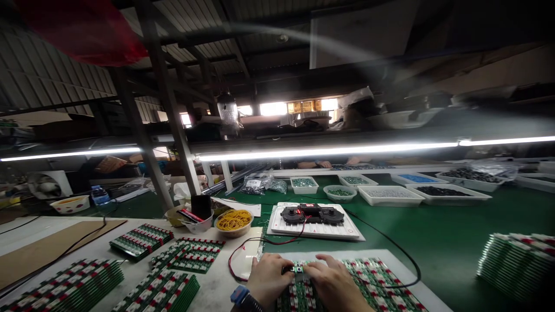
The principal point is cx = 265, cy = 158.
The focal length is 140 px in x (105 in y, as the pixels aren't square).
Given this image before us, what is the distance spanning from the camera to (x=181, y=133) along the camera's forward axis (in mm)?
500

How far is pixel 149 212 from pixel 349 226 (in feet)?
3.093

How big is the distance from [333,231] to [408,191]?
49.8 cm

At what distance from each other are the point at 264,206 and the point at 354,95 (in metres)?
0.747

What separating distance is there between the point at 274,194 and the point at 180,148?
1.940ft

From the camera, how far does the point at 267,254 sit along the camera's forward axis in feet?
1.141

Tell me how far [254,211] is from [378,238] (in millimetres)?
453

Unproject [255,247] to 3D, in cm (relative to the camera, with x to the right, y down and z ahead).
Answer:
(-3.0, 36.9, 42.6)

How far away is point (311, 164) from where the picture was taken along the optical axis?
1.258 meters

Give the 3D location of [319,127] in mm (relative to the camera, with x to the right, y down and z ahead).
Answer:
(196, -149, 495)

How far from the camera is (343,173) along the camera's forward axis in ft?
3.115

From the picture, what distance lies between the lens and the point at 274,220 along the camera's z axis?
536mm

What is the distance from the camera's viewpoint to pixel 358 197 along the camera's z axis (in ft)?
2.223

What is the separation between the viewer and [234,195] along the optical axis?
0.837 m

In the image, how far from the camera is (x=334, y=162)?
1.217 metres

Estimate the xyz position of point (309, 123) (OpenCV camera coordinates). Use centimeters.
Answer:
(15.9, -16.9, 49.4)

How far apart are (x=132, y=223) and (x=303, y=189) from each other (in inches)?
32.88

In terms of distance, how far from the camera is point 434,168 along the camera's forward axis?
862 mm
